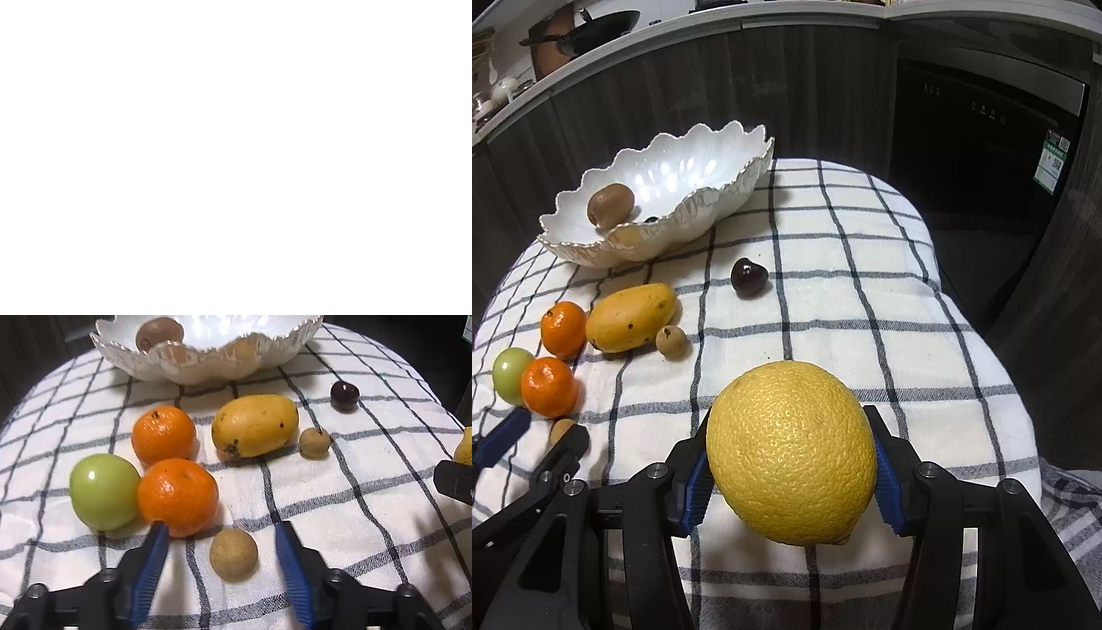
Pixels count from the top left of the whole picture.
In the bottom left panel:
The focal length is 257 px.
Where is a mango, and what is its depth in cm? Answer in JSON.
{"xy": [255, 424], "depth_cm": 16.9}
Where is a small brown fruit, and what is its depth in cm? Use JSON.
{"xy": [233, 554], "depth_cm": 12.0}
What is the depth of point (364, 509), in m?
0.150
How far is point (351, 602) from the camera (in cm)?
6.1
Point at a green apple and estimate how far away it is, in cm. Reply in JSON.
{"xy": [104, 491], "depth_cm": 13.0}
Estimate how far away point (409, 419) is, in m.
0.207
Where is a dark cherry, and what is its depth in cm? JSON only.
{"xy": [345, 395], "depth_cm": 21.1}
